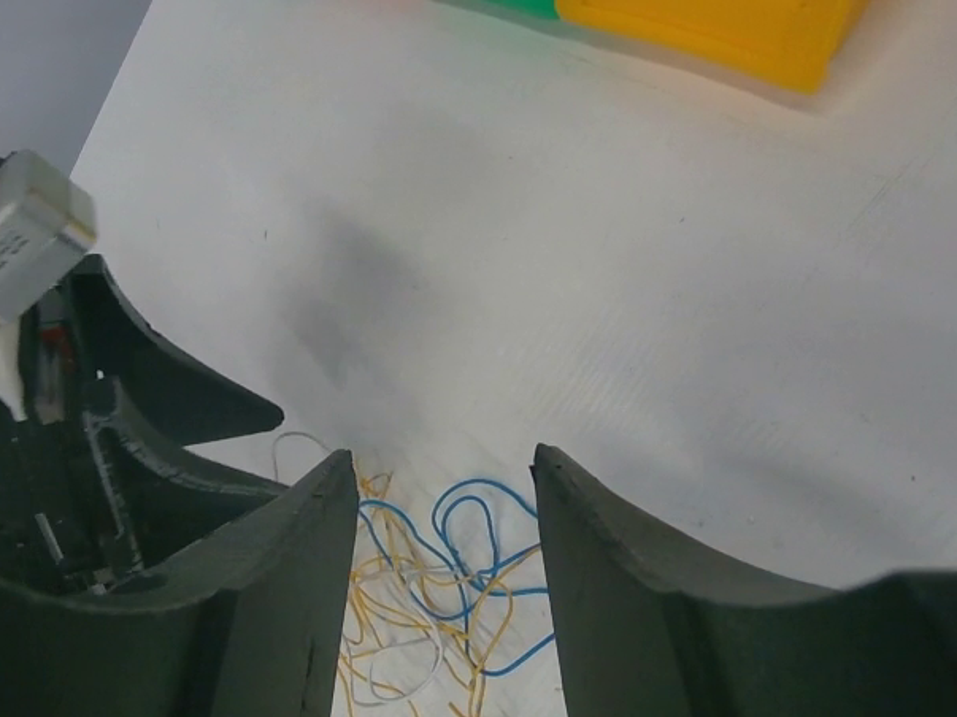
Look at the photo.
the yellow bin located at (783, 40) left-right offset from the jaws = 11.8 cm to the right.
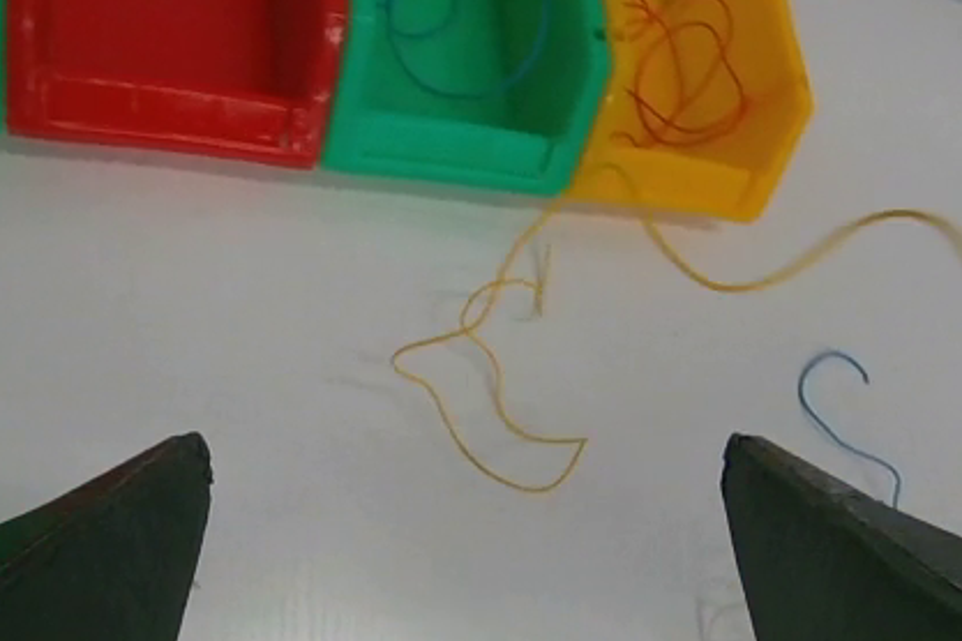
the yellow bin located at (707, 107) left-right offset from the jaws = 13.0 cm to the right.
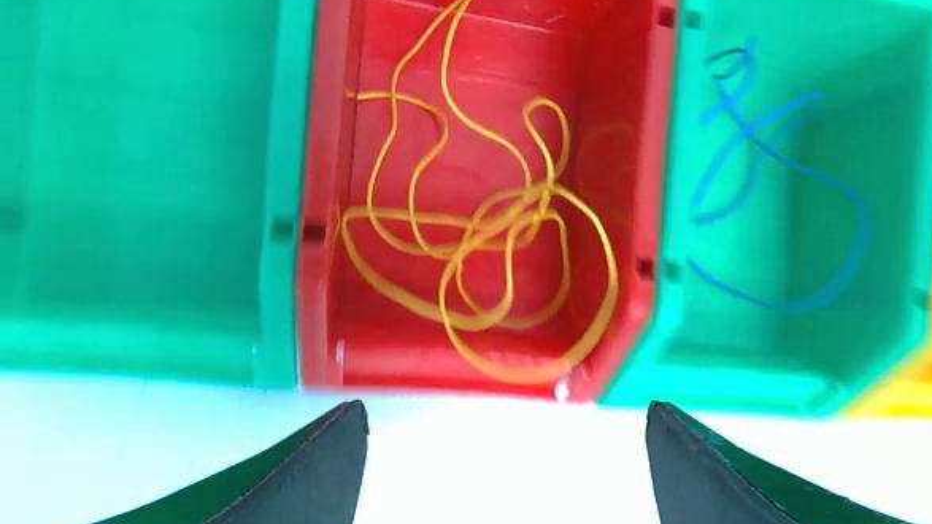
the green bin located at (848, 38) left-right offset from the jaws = 14.6 cm to the right.
